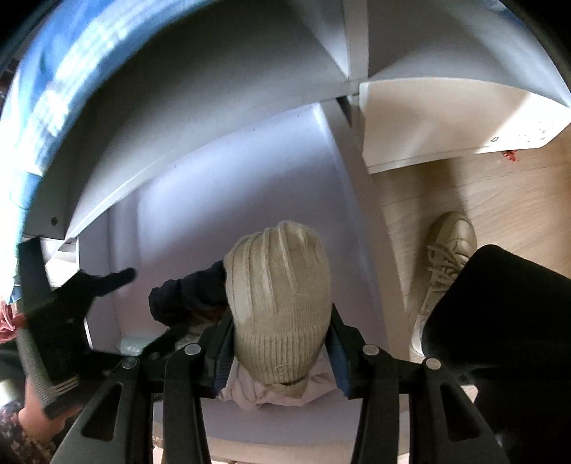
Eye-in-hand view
How much further from the lens than the beanie located at <278, 296> is the point at <362, 157>?
Answer:
approx. 2.9 inches
Along the viewing direction, how far away is the point at <179, 369>?
Answer:
approx. 2.6 inches
Figure out whether the point at <261, 344> or the point at <377, 376> is nearer the camera.
Answer:
the point at <377, 376>
Estimate the camera's range to the point at <113, 326>.
Answer:
approx. 12.4 inches
For the log: distance between the point at <179, 369> and the beanie located at <278, 296>?
Answer:
approx. 2.0 inches
Is it the case that the point at <351, 150> is closer to the camera than the point at <324, 301>? Reply YES or NO.
Answer:
NO
What is the direct line distance between the point at <351, 150> and the point at <113, 326>?
Answer:
approx. 18.8 inches
